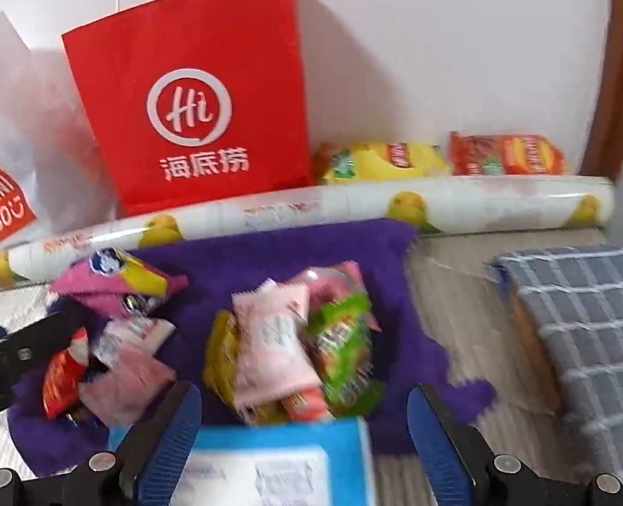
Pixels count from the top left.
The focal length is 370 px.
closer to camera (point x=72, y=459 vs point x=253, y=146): point x=72, y=459
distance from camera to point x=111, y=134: 0.341 m
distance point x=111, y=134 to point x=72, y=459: 0.313 m
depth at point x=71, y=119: 0.362 m
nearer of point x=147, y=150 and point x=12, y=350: point x=12, y=350
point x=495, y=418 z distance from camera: 0.234 m
